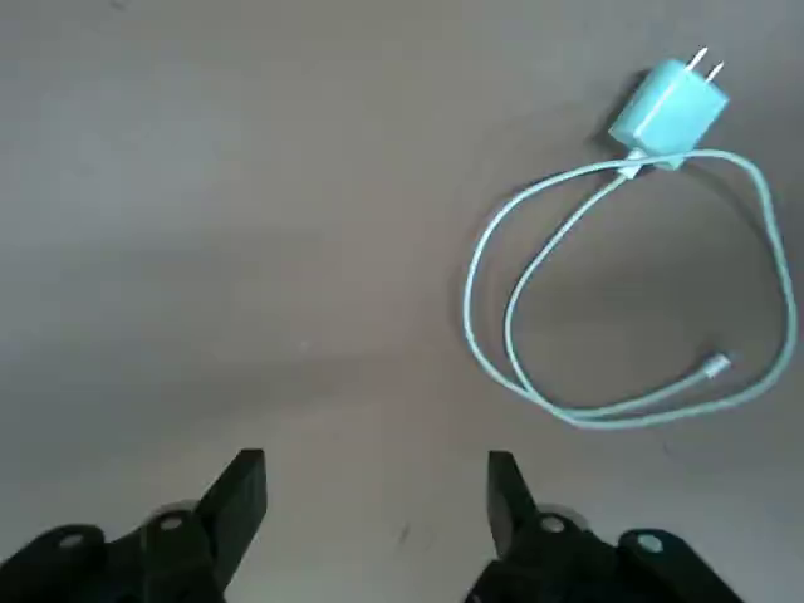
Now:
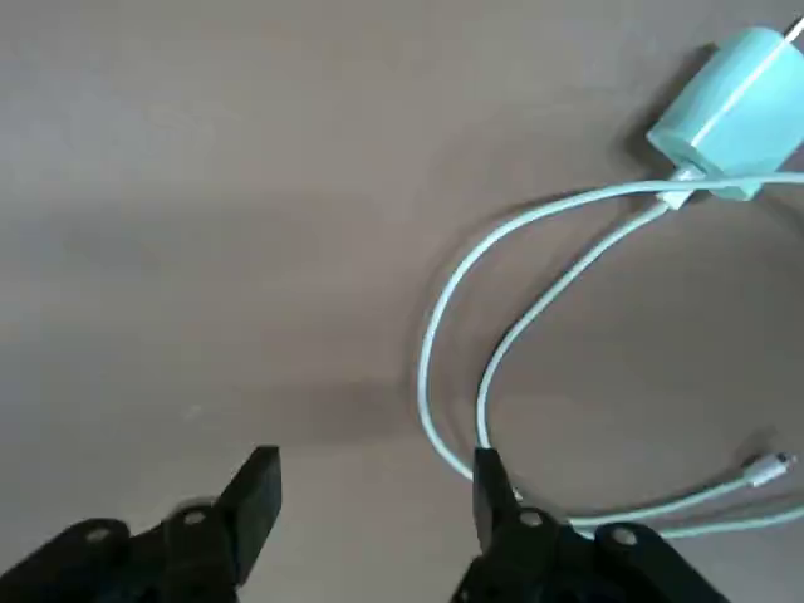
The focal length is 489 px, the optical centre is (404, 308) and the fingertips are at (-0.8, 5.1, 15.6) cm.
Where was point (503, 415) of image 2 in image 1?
[524, 334]
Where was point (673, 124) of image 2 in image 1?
[623, 124]
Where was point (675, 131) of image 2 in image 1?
[625, 128]
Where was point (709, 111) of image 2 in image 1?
[643, 114]
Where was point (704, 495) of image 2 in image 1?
[677, 385]
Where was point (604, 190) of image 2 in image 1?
[581, 168]
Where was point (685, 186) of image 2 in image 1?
[635, 163]
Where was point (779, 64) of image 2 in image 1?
[686, 82]
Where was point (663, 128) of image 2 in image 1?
[618, 126]
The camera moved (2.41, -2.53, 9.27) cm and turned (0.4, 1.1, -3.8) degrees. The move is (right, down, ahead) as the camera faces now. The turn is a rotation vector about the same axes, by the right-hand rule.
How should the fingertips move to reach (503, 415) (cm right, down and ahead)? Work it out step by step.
Match in image 1: (524, 334)
Lens distortion: small
Without the rotation = (524, 334) rotated by (-0.4, -1.1, 3.8) degrees = (512, 345)
Parallax in y = 345 - 415 = -70 px
Pixels from centre = 345 - 308 = 37 px
Depth = (focal length × move down - pixels from centre × move ahead) / parallax = (489 × (-2.53) - 37 × 9.27) / (-70) = (-1237.17 - 342.99) / (-70) = -1580.16 / (-70) = 22.6 cm
Right of the camera = (x - centre x) × depth / focal length = (503 - 404) × 22.6 / 489 = 4.6 cm
Down from the camera = (y - centre y) × depth / focal length = (415 - 308) × 22.6 / 489 = 4.9 cm
From the fingertips = (right, down, depth) - fingertips = (4.6, 4.9, 22.6) - (-0.8, 5.1, 15.6) = (5.4, -0.2, 7.0) cm
Would closing now pinch that exact spot? no
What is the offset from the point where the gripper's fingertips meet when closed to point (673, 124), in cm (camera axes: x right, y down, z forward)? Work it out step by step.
Match in image 1: (623, 124)
Lens distortion: small
Without the rotation = (623, 124) rotated by (-0.4, -1.1, 3.8) degrees = (623, 144)
Parallax in x = 623 - 673 = -50 px
Pixels from centre = 623 - 404 = 219 px
Depth = (focal length × move right - pixels from centre × move ahead) / parallax = (489 × 2.41 - 219 × 9.27) / (-50) = (1178.49 - 2030.13) / (-50) = -851.64 / (-50) = 17.0 cm
Right of the camera ≈ 9.5 cm
Down from the camera ≈ -6.5 cm
From the fingertips = (right, down, depth) - fingertips = (9.5, -6.5, 17.0) - (-0.8, 5.1, 15.6) = (10.3, -11.6, 1.4) cm
Would closing now pinch that exact spot? no
